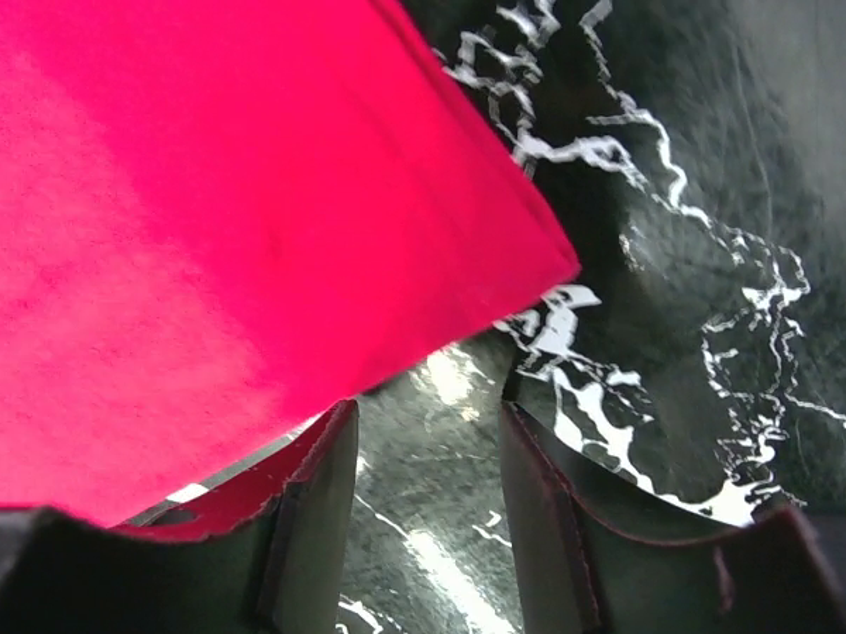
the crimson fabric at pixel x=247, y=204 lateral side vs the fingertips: left
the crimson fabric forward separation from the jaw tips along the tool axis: 3.0 cm
